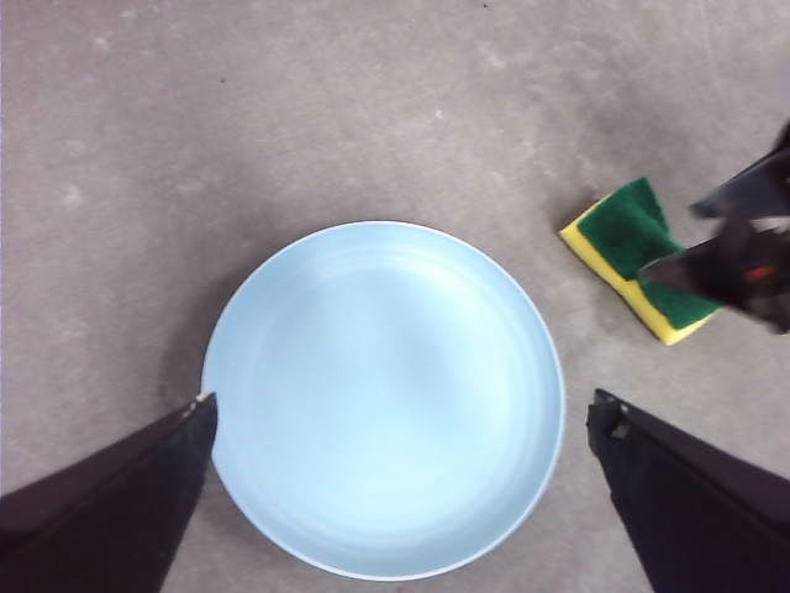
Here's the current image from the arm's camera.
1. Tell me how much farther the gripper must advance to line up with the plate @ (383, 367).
7.4 in
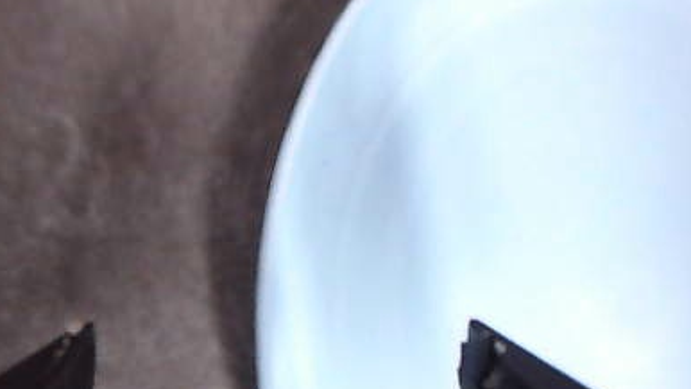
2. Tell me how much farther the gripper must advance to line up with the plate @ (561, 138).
2.4 in
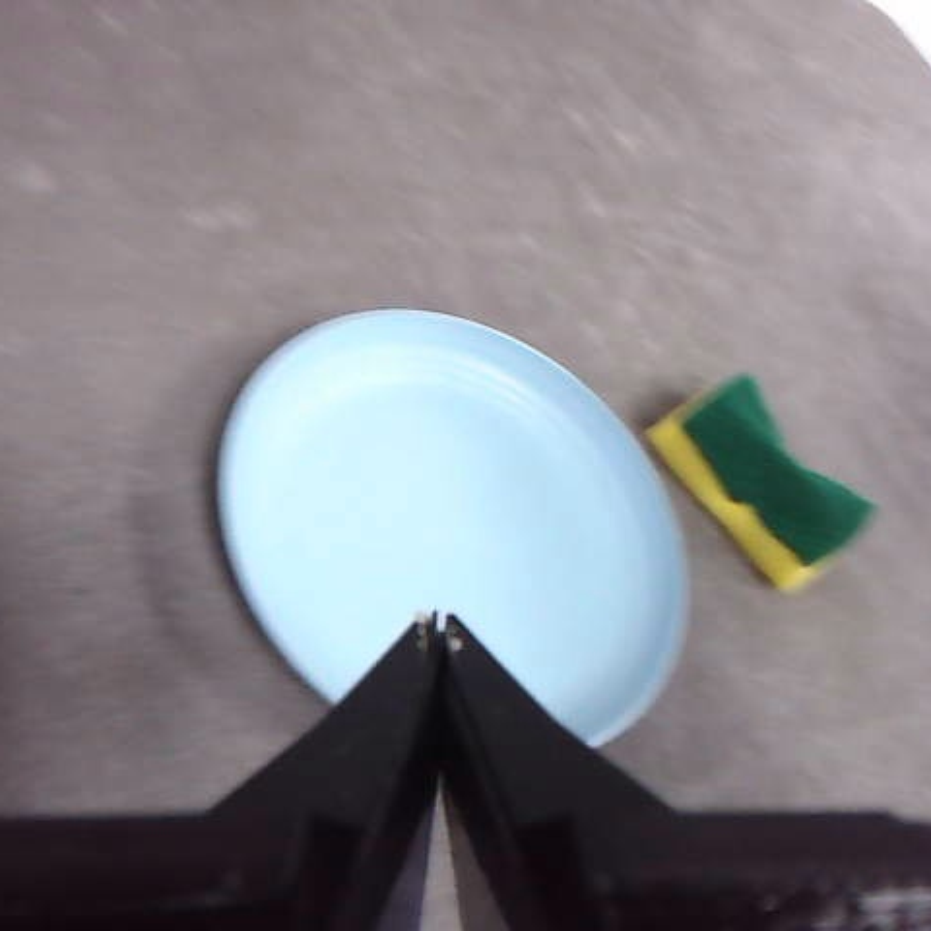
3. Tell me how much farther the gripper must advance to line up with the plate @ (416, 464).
9.4 in
